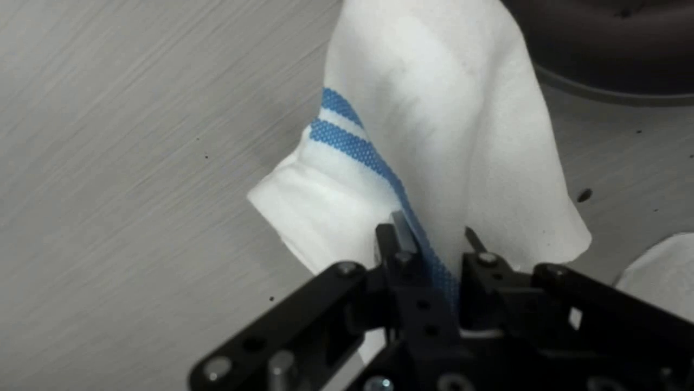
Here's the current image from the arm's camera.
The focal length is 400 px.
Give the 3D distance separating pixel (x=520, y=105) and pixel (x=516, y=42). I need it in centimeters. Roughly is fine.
2
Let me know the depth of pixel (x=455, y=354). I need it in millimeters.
80
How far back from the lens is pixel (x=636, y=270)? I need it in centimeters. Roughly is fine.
30
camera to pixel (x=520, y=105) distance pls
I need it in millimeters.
145
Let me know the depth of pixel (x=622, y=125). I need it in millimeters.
253
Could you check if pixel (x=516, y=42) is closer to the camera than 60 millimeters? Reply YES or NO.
NO
